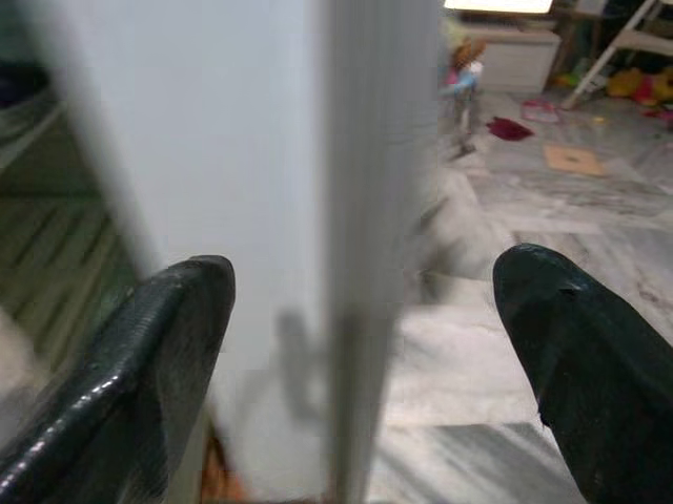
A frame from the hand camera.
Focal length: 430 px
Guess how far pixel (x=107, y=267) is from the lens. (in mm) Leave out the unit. 514
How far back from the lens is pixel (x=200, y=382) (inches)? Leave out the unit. 3.2
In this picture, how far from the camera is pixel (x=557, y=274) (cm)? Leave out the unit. 8.0
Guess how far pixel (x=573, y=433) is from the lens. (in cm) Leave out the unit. 7.4
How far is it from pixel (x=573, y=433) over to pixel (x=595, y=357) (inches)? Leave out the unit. 0.6
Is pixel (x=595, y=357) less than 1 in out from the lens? No
